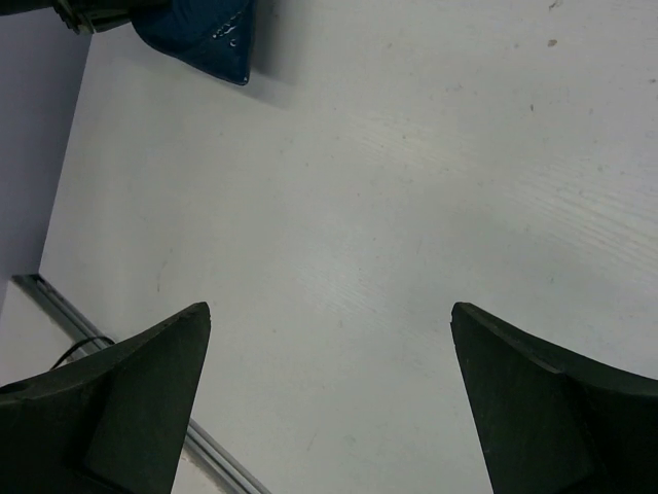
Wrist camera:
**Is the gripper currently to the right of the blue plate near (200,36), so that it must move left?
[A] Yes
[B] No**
A

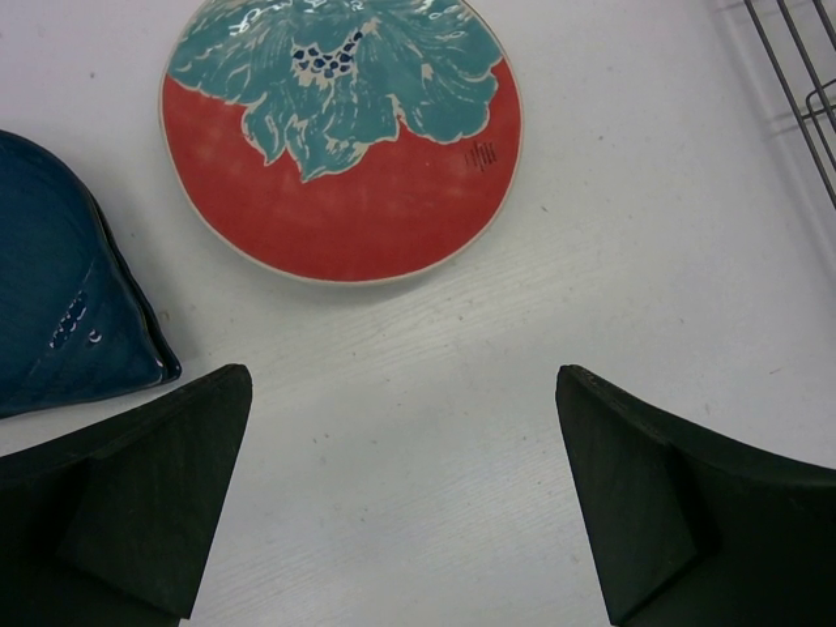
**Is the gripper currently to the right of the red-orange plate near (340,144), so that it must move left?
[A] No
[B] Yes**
B

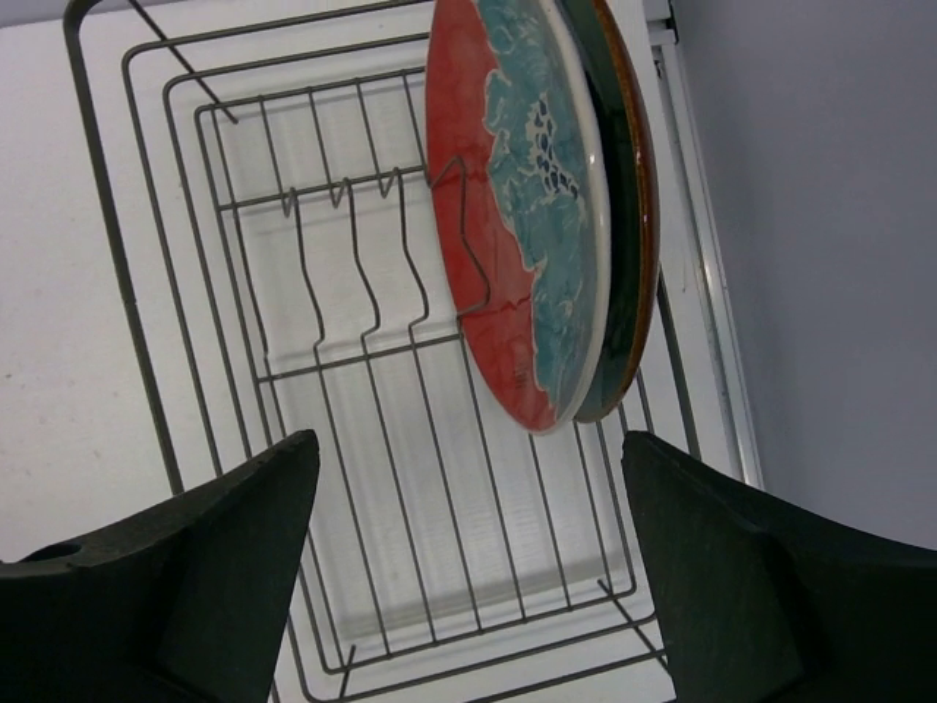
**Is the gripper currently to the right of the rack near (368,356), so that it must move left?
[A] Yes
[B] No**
A

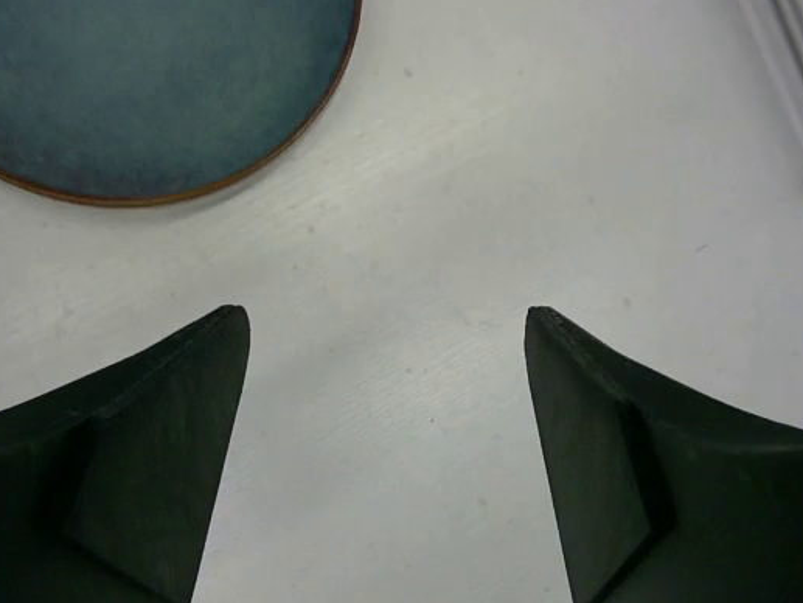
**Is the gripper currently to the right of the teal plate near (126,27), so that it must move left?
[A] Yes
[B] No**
A

